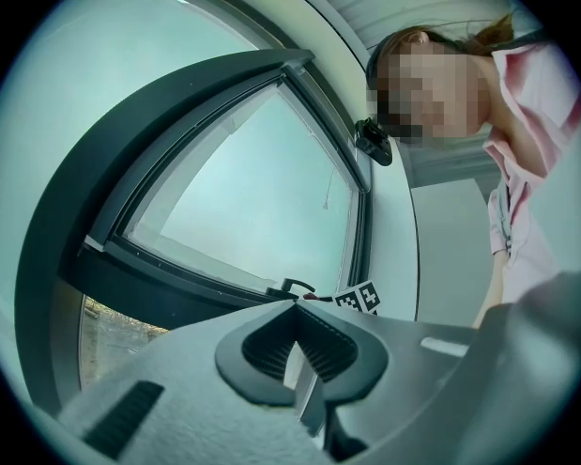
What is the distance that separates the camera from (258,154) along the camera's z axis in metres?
0.397

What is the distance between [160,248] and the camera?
21.9 cm

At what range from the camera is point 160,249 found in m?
0.219

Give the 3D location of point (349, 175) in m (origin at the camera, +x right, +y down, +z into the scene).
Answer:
(0.358, -0.347, 0.790)

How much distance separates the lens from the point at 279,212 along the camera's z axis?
1.436 ft

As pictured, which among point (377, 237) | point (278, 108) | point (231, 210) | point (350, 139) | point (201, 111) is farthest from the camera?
point (350, 139)

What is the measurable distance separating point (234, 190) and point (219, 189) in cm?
3.9

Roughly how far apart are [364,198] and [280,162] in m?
0.630

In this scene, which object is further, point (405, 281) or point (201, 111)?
point (405, 281)

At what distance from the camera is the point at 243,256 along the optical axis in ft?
1.126

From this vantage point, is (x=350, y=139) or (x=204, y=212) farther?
(x=350, y=139)

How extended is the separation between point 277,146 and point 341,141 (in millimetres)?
381

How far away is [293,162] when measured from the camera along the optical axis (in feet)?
1.664

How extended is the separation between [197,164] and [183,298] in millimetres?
279

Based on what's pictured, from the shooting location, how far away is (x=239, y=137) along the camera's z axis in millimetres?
353

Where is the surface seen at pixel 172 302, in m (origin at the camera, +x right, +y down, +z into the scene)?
(-0.187, 0.110, 0.173)

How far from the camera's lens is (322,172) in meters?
0.652

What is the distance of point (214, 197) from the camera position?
11.93 inches

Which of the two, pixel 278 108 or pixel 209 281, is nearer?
pixel 209 281

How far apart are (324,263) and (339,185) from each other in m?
0.460

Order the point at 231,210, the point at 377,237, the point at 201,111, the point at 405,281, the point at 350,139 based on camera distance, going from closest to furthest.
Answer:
the point at 201,111 < the point at 231,210 < the point at 405,281 < the point at 377,237 < the point at 350,139

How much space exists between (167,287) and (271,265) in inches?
10.52

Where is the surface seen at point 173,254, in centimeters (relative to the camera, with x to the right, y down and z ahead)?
(-23.4, 4.3, 23.5)
